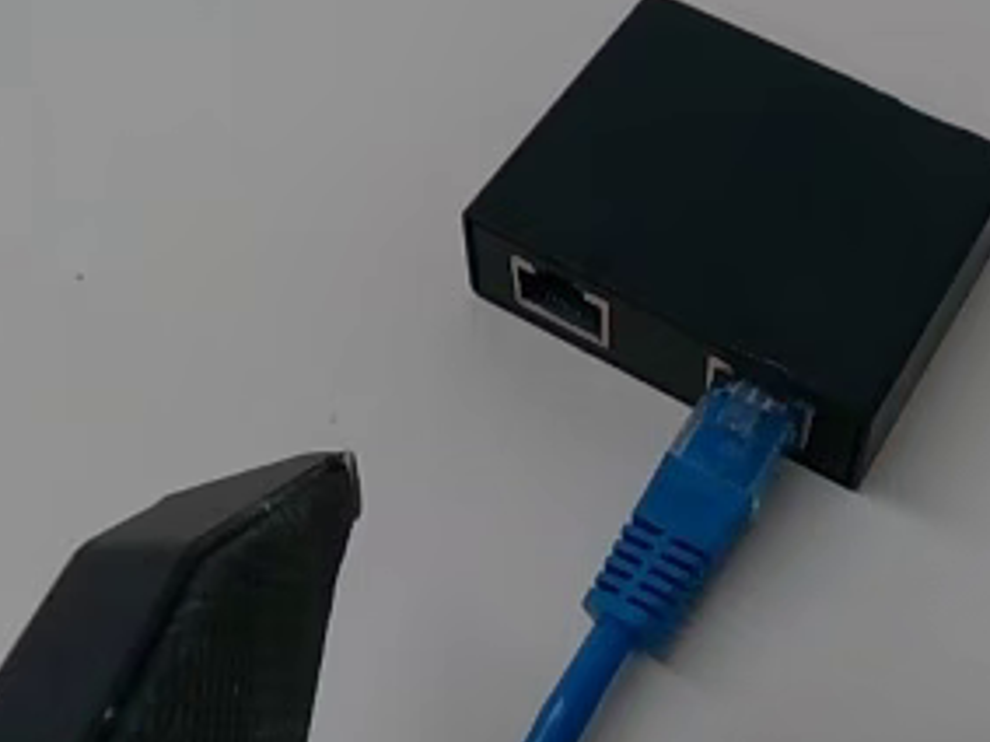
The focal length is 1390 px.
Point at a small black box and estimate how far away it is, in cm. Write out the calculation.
Location: (722, 208)
Edge pixels: (543, 118), (946, 328)
Apparent span = √((946 − 543)² + (328 − 118)²) = 454 px
Physical span ≈ 5.5 cm
Depth = focal length × physical span ÷ apparent span = 1390 × 5.5 ÷ 454 = 16.8 cm
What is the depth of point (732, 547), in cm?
15.8
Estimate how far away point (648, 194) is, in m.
0.163
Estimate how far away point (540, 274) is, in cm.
16.1
